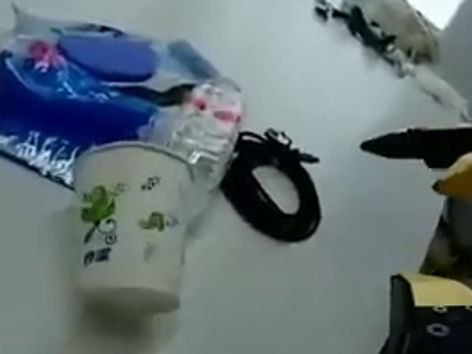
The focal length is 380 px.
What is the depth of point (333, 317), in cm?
25.1
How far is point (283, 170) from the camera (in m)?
0.369
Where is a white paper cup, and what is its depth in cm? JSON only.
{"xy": [133, 183], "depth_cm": 19.6}
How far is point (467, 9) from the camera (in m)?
1.731
